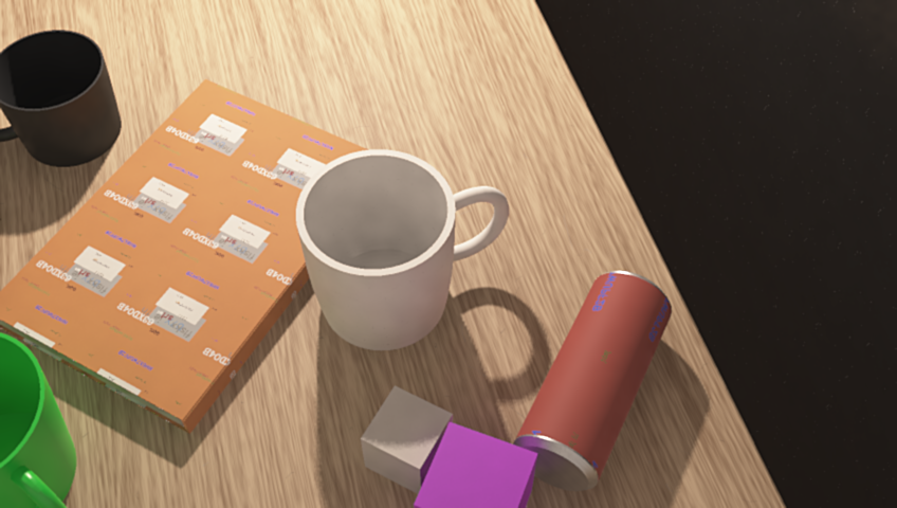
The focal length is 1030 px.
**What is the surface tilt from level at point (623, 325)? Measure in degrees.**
10°

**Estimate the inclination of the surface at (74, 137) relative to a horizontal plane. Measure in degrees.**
86°

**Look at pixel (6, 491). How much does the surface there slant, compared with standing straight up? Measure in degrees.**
5°

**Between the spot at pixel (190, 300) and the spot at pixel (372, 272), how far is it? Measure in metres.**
0.15 m

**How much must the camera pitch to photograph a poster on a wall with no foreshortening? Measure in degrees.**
55°

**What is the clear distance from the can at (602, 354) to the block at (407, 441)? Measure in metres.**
0.04 m

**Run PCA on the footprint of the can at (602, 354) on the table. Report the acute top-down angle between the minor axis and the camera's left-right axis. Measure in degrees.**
27°

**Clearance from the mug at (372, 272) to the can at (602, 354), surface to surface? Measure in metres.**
0.07 m

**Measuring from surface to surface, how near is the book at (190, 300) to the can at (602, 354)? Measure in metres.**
0.18 m

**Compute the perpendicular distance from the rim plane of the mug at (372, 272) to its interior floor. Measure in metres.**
0.09 m

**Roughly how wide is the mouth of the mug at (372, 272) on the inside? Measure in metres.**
0.09 m

